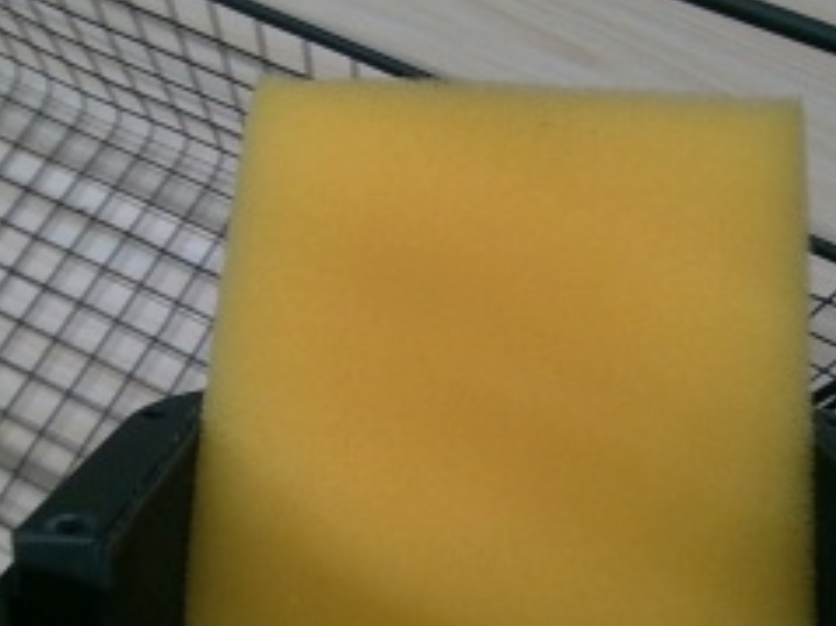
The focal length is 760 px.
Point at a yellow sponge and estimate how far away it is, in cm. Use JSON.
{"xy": [498, 575], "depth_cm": 8.0}
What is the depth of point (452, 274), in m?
0.086
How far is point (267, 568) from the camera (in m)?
0.082
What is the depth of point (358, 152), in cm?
8.8
